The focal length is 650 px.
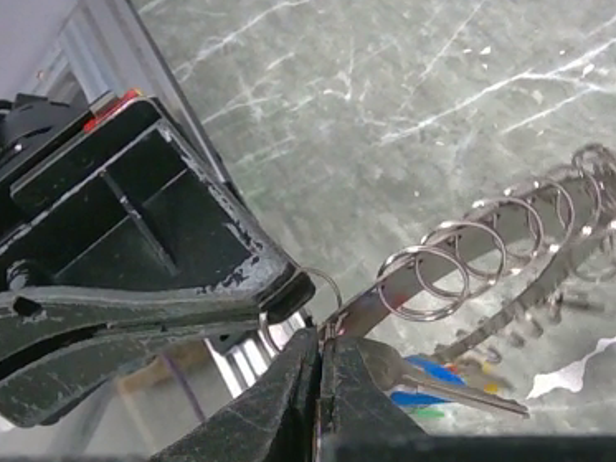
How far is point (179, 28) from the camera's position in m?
0.591

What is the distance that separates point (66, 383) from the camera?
0.669 feet

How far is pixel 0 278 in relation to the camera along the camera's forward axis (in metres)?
0.194

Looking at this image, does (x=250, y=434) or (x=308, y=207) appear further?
(x=308, y=207)

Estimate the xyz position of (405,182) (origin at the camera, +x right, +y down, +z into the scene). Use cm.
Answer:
(6.7, -3.3, 44.5)

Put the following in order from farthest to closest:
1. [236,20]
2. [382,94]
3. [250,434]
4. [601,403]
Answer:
[236,20]
[382,94]
[601,403]
[250,434]

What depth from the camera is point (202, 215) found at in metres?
0.181

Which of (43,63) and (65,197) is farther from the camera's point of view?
(43,63)

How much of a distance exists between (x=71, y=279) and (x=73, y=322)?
17 mm

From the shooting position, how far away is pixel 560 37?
1.287 feet

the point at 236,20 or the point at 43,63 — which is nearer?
the point at 236,20

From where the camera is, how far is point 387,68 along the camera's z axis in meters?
0.462

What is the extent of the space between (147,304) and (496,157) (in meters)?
0.297

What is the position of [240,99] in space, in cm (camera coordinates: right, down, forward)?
(-5.4, -10.6, 54.0)

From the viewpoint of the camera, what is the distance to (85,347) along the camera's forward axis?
19.3 centimetres

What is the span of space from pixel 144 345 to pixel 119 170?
0.170ft

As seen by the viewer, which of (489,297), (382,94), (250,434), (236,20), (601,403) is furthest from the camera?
(236,20)

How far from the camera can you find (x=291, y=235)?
0.497 metres

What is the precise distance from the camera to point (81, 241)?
19.8 centimetres

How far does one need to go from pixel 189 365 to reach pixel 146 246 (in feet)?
1.265

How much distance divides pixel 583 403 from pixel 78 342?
0.292 metres

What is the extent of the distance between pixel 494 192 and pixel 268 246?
0.920 ft

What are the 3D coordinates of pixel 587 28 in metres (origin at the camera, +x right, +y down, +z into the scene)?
(0.167, -0.121, 0.384)
